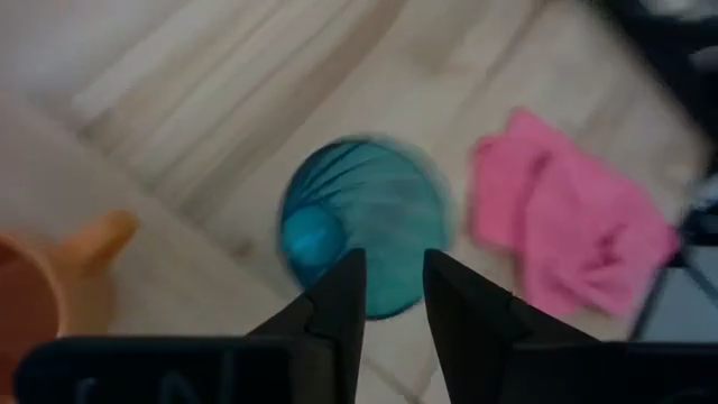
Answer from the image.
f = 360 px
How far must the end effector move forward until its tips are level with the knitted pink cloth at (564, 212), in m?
0.307
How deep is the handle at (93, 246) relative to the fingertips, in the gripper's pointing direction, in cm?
5.6
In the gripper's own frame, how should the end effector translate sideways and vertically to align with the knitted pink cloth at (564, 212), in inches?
9.1 to the right / 3.9 down
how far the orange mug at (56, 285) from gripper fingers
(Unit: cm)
14.6
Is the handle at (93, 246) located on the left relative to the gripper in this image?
yes
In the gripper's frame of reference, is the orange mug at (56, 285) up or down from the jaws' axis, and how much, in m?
0.028 down
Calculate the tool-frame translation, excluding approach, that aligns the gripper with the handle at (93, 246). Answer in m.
0.136 to the left / 0.021 down
